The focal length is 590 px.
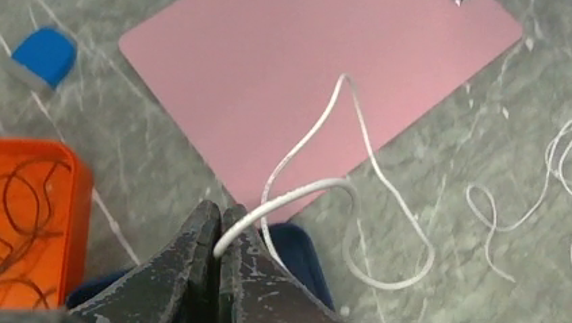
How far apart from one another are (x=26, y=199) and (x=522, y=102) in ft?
1.436

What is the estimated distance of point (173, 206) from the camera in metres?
0.479

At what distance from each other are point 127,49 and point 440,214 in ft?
0.998

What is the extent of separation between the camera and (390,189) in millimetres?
502

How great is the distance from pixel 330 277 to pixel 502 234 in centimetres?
15.1

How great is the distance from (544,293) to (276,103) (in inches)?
10.67

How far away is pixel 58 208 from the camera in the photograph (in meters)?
0.465

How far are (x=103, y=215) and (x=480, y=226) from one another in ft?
1.029

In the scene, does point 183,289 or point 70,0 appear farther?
point 70,0

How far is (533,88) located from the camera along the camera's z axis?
1.769 feet

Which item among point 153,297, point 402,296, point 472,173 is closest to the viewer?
point 153,297

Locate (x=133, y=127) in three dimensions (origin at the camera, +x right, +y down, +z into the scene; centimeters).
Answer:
(-13.1, -2.9, 49.1)

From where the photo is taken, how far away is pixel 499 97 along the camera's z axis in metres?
0.534

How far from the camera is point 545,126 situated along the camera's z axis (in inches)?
20.92

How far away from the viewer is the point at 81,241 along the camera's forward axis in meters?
0.449

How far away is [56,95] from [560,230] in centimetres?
44.5

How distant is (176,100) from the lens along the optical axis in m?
0.497

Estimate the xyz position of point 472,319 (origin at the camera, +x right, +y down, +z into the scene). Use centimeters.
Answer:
(14.9, 12.7, 48.3)

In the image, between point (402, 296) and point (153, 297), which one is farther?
point (402, 296)

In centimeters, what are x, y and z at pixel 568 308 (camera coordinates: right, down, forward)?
(22.9, 11.9, 49.3)

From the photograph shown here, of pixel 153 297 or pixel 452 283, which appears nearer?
pixel 153 297

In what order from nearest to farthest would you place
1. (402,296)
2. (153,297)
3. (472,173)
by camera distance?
(153,297), (402,296), (472,173)

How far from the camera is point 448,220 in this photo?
50.0 centimetres
